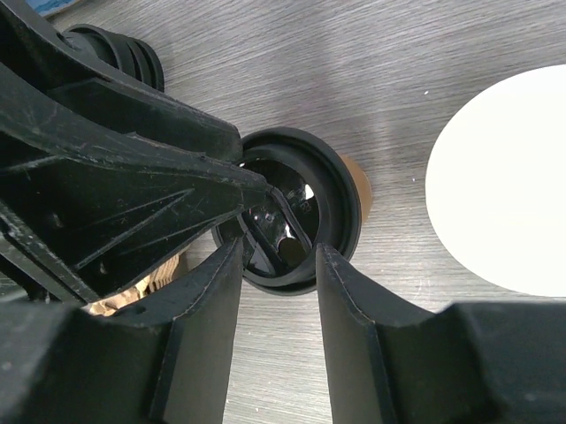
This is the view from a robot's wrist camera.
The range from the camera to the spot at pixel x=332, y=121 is 25.8 cm.
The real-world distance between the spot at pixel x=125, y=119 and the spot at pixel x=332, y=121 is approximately 15.9 cm.
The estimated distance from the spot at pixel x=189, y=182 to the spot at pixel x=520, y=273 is 13.5 cm.
